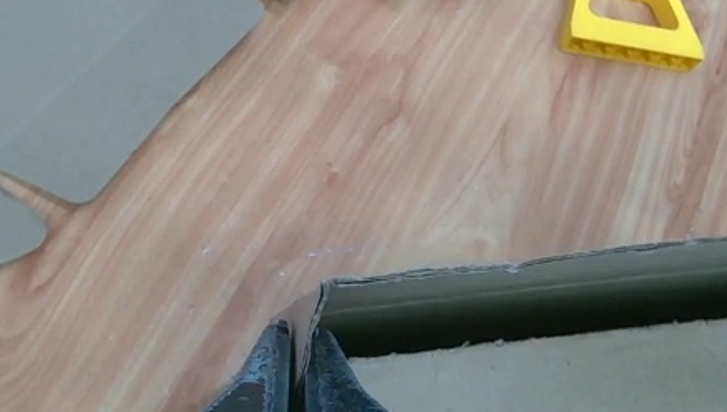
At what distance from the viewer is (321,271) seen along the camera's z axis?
0.376 meters

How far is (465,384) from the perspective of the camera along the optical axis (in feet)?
0.541

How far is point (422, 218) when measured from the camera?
40.6 centimetres

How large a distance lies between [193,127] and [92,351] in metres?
0.133

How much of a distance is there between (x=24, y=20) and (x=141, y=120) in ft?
0.291

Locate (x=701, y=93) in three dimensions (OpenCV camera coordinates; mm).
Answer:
(224, -74, 503)

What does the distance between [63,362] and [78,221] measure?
72 millimetres

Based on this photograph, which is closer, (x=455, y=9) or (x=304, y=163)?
(x=304, y=163)

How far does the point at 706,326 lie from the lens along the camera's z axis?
0.188 metres

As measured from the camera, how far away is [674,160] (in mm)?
473

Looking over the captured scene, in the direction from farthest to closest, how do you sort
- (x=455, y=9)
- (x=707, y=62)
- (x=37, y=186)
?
(x=707, y=62)
(x=455, y=9)
(x=37, y=186)

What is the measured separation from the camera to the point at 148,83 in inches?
15.26

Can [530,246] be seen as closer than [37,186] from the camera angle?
No

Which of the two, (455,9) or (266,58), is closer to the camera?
(266,58)

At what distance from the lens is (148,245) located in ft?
1.169

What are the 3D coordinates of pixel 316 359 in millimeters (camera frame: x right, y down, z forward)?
(-8, 26, 119)

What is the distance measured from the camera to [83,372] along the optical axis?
0.322m

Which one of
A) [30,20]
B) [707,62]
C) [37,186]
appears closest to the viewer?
[37,186]

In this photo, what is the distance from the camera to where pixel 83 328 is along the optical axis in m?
0.331

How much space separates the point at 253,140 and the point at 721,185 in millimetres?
298

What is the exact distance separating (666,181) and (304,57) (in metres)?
0.237

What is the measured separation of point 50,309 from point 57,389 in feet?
0.127

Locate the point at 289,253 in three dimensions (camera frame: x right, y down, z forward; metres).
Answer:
(-0.040, 0.025, 0.376)
